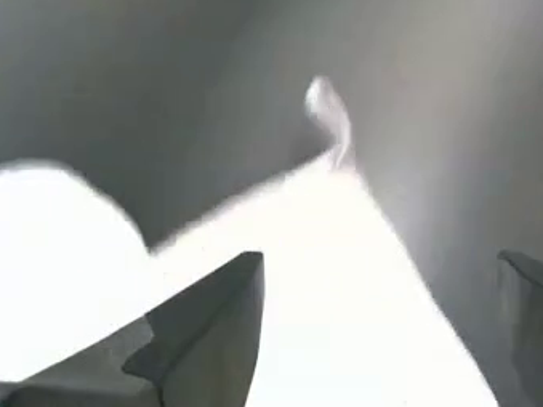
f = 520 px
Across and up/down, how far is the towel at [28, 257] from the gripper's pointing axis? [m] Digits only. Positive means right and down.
(-0.127, 0.037)

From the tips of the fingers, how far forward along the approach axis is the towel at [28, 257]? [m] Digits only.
0.078

